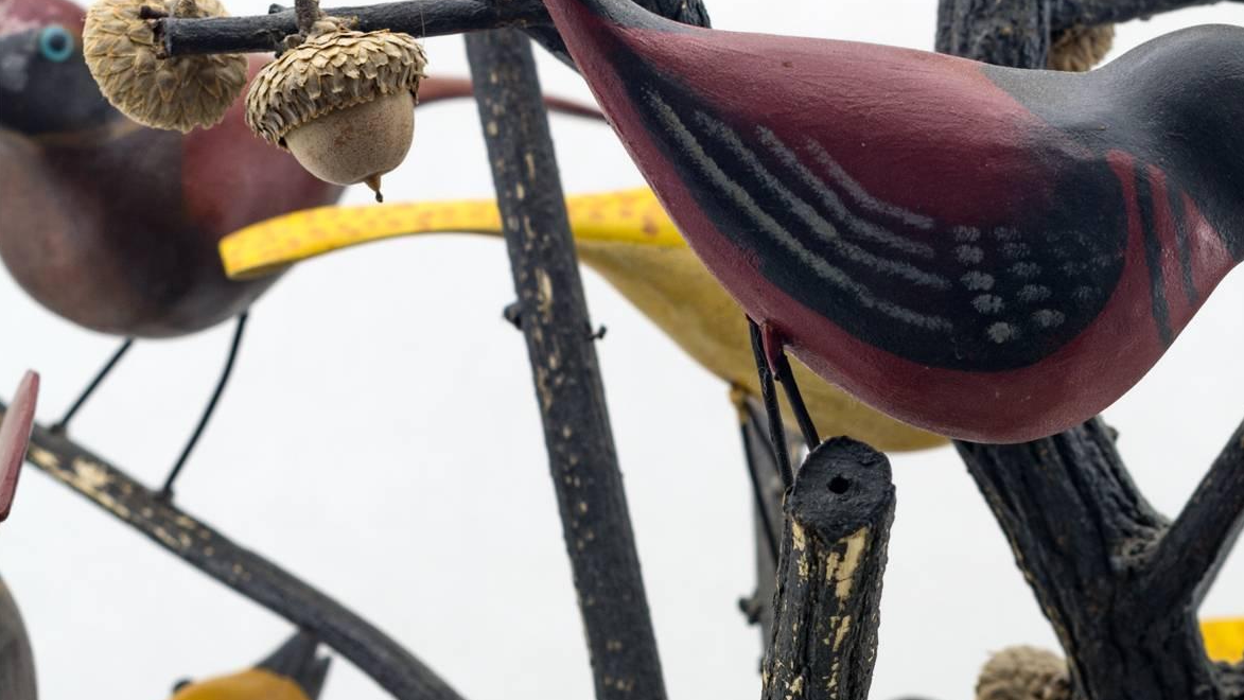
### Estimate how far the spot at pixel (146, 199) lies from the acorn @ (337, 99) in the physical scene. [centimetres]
17.3 cm

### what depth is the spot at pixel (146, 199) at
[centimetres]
62.5 cm

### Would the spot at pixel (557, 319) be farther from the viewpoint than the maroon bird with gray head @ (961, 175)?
yes

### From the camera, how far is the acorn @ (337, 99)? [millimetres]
461 mm

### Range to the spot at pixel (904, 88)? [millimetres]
454 mm

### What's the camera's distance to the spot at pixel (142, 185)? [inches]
24.5 in

